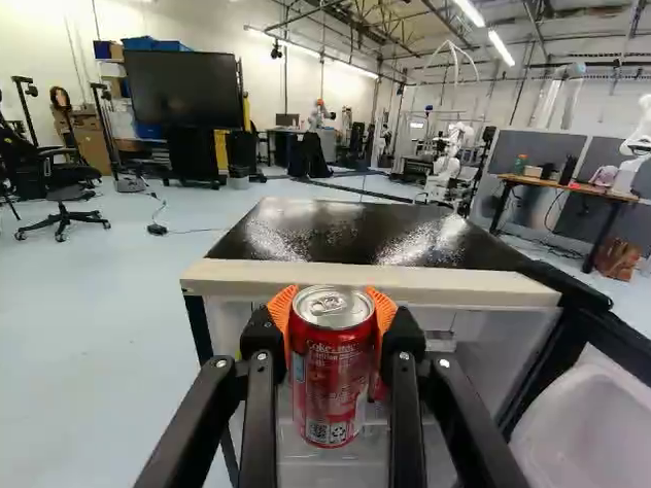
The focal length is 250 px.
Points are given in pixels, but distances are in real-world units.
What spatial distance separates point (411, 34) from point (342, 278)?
27.981 feet

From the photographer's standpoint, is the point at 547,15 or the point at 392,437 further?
the point at 547,15

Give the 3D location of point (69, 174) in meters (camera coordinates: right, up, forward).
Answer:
(-2.082, 0.564, 2.049)

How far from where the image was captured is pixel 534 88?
582.8cm

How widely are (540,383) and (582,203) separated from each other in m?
3.24

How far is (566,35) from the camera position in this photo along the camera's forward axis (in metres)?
5.30

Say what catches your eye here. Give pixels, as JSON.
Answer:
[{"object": "red drink can", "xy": [331, 379]}]

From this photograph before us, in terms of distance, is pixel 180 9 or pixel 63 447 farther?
pixel 180 9

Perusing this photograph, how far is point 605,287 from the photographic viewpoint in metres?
1.90

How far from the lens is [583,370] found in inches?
9.01

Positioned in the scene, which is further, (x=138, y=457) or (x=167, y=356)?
(x=167, y=356)

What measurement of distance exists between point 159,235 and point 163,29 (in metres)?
4.94

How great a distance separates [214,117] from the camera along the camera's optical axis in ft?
11.69

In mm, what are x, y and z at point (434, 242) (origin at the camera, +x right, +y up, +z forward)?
(180, 2, 402)

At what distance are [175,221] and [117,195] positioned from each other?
5.208 ft

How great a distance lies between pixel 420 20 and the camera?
5919mm

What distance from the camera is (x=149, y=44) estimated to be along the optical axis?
382.5 centimetres

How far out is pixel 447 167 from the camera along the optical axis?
8.537ft
